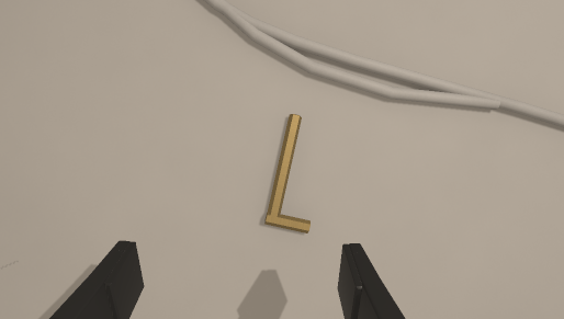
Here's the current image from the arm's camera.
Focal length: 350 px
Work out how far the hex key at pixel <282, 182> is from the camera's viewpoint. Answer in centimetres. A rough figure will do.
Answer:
about 15 centimetres
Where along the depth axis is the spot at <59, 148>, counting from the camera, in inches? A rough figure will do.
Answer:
about 6 inches
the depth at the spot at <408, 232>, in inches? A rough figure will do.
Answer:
about 6 inches
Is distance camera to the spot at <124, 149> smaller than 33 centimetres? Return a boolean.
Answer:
true
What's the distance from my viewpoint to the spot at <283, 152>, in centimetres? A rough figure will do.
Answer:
about 15 centimetres
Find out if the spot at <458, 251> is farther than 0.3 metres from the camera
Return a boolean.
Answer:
false
